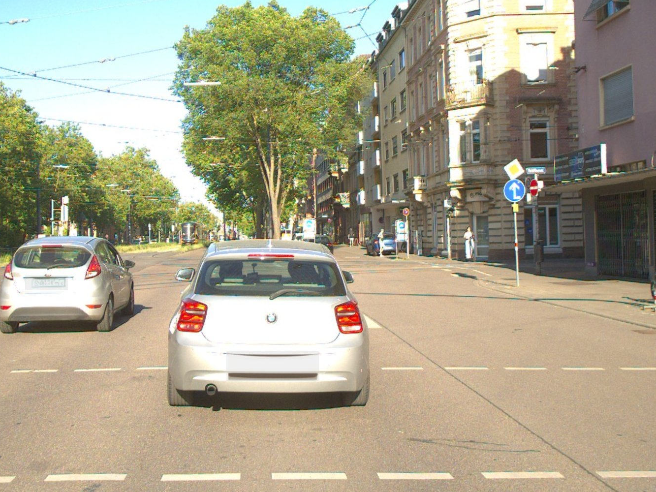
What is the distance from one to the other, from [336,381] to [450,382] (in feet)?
7.99

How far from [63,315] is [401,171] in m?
49.5

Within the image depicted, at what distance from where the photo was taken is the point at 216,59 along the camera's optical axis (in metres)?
57.4

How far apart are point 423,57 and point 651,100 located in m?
29.1

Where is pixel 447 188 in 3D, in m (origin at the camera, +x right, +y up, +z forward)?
(6.70, 3.10, 45.26)

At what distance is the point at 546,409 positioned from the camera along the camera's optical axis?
23.4ft

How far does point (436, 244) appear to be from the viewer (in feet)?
164

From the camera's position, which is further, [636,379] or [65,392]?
[636,379]

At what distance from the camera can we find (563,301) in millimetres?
17761

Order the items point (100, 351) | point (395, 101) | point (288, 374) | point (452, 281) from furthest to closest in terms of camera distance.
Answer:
point (395, 101), point (452, 281), point (100, 351), point (288, 374)

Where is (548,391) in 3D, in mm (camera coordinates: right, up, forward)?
(2121, -1335, 7805)

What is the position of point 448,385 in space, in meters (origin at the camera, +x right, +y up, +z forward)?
(1.20, -1.33, 8.07)

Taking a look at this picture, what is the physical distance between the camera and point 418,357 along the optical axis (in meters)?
9.82

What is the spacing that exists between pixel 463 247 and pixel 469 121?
21.2 ft

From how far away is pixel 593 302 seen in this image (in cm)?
1730

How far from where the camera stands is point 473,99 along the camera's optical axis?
136ft

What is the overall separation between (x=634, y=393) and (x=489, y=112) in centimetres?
3531

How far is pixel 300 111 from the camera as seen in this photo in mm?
55137

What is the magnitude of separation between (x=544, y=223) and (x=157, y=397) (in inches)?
1479

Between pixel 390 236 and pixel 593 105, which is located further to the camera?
pixel 390 236

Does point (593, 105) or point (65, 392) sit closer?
point (65, 392)

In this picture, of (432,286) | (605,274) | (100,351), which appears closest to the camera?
(100,351)

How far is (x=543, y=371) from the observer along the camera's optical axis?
351 inches
